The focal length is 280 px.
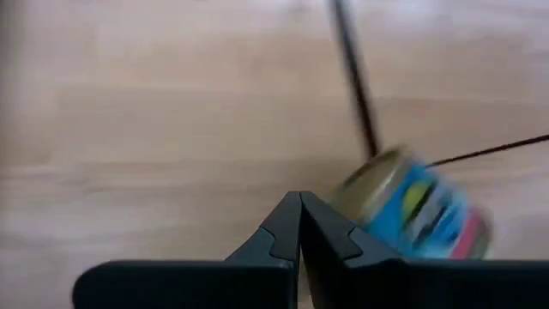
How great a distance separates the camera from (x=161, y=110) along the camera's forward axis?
0.170m

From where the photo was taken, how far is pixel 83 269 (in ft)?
0.475

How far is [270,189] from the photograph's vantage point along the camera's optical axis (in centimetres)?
17.3

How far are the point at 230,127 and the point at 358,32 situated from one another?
125 mm

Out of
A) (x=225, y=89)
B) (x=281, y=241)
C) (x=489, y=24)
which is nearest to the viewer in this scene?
(x=281, y=241)

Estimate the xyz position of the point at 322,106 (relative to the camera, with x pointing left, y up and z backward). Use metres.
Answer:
(-0.032, 0.035, -0.192)

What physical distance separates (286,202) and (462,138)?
0.184 metres

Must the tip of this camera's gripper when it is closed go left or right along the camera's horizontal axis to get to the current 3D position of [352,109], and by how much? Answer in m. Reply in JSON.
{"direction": "right", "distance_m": 0.044}

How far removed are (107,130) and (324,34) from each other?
0.522ft

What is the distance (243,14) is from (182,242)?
15.6 centimetres

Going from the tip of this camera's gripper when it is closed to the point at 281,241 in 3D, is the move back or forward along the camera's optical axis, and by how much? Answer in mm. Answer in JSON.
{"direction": "back", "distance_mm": 44}

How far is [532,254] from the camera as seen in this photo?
202 mm

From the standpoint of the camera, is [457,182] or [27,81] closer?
[27,81]

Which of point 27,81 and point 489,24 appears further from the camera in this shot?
point 489,24

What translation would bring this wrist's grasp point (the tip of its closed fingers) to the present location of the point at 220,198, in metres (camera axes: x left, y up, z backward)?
(0.044, -0.006, -0.057)

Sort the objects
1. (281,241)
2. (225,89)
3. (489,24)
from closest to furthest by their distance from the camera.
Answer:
(281,241), (225,89), (489,24)

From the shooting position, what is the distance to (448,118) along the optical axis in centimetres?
21.1

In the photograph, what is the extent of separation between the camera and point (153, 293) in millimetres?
36

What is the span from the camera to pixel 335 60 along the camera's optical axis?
0.201m

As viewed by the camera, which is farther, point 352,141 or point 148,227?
point 352,141

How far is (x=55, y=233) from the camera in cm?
14.6

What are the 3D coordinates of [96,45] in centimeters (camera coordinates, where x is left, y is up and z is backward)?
(11.1, 6.9, -17.0)

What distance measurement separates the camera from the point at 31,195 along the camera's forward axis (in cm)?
14.7

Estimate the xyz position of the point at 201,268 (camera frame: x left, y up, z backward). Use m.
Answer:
(0.009, -0.014, -0.035)

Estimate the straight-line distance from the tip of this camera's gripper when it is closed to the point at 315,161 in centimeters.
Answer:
7.7

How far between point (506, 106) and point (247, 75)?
212 millimetres

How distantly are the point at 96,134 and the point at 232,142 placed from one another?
0.078 m
